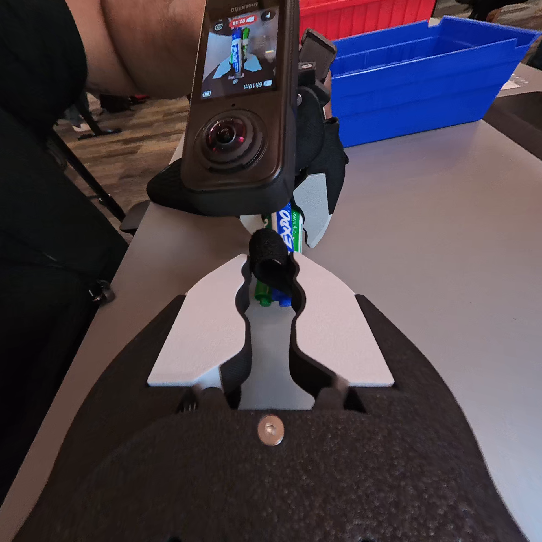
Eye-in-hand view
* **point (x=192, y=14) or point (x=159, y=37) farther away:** point (x=159, y=37)
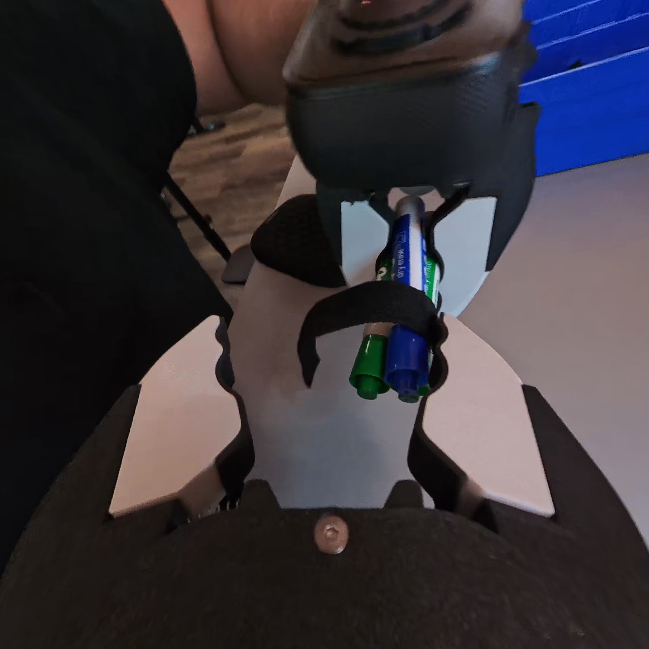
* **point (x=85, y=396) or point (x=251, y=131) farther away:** point (x=251, y=131)
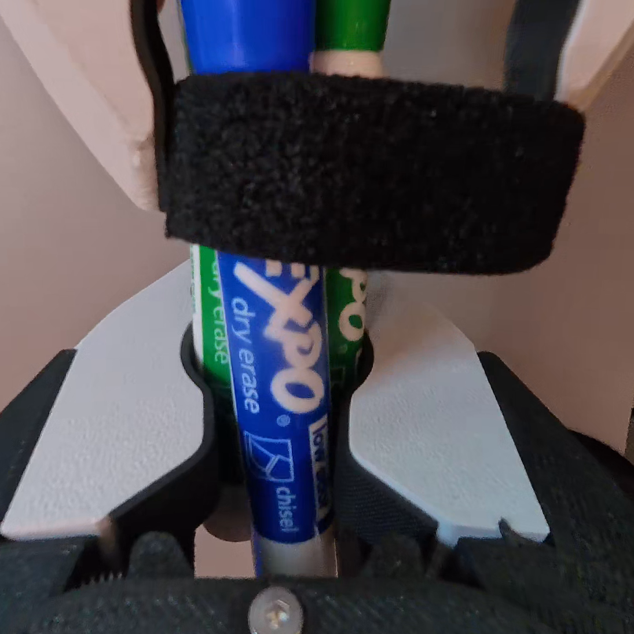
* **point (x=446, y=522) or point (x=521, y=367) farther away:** point (x=521, y=367)
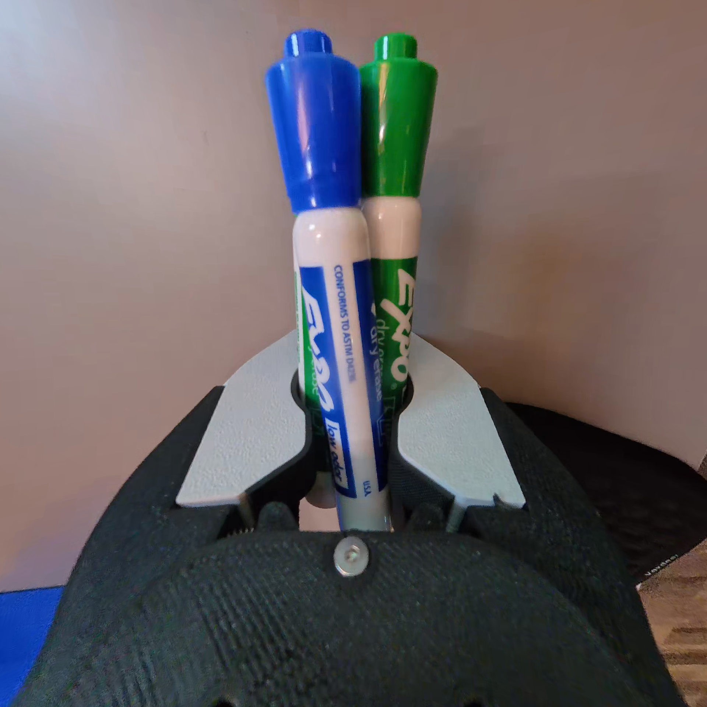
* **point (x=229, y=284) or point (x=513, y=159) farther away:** point (x=229, y=284)
